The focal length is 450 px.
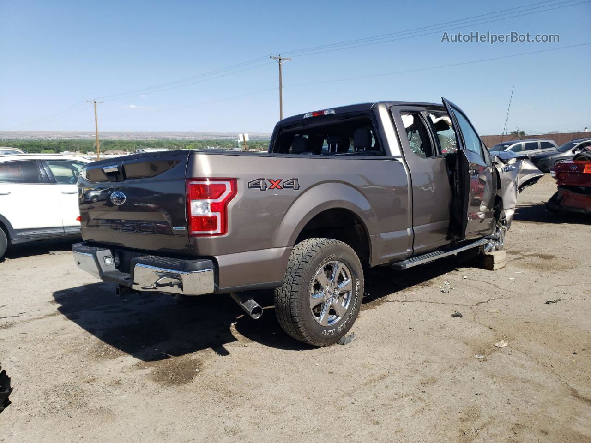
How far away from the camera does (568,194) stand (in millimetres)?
9445

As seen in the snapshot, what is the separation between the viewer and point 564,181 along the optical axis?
9.44 m

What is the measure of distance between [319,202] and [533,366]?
2023mm

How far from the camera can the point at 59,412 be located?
2.87 meters

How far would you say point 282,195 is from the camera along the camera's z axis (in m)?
3.32

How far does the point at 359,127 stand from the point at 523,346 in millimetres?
2737

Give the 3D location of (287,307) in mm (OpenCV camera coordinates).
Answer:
(-58, 658, 3412)

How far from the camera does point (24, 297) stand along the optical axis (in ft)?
17.7

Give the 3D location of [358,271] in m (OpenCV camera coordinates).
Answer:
(0.55, 0.43, 3.90)

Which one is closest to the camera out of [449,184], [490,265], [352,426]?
[352,426]

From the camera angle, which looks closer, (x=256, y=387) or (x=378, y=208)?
(x=256, y=387)

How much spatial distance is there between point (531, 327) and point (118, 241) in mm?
3738

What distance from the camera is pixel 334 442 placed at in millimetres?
2486

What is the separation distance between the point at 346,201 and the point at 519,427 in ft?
6.60

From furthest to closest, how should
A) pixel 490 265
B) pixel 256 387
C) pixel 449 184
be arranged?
pixel 490 265 > pixel 449 184 > pixel 256 387

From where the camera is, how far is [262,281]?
3.27 metres

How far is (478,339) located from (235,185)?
2.47 m

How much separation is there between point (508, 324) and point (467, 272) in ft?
6.59

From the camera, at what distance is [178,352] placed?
3730 millimetres

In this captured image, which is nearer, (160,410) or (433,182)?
(160,410)

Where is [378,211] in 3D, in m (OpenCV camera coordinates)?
(0.76, -0.10, 4.10)

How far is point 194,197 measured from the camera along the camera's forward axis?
9.83 ft

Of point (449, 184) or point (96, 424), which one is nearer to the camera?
point (96, 424)
